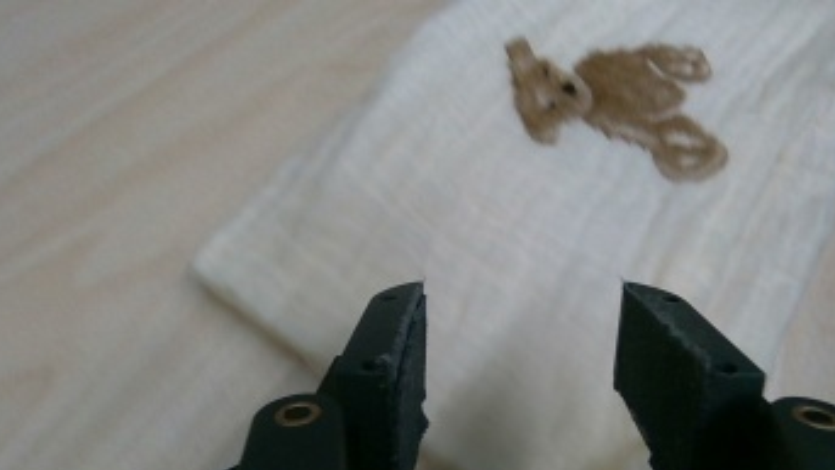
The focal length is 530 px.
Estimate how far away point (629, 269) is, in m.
0.163
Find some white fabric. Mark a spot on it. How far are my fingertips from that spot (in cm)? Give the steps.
Where the fingertips would meet: at (522, 327), depth ≈ 11.4 cm
White fabric: at (429, 198), depth ≈ 16.4 cm
Forward = object depth − fingertip depth = 16.4 − 11.4 = 5.0 cm
Right of the fingertips ≈ -2.4 cm
Down from the fingertips ≈ -3.7 cm
Total distance = √(forward² + right² + down²) = √(5.0² + (-2.4)² + (-3.7)²) = 6.7 cm
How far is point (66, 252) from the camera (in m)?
0.143
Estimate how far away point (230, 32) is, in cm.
18.2
